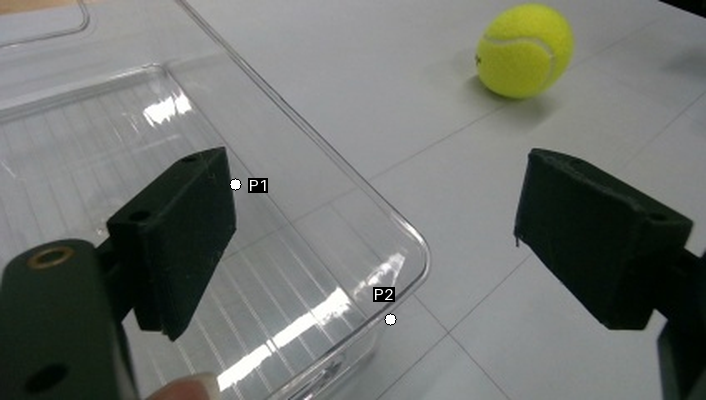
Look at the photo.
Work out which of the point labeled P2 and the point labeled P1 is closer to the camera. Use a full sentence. Between the point labeled P2 and the point labeled P1, the lens is nearest to the point labeled P2.
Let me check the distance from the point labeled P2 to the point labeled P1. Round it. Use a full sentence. The actual distance between the point labeled P2 and the point labeled P1 is close to 11 centimeters.
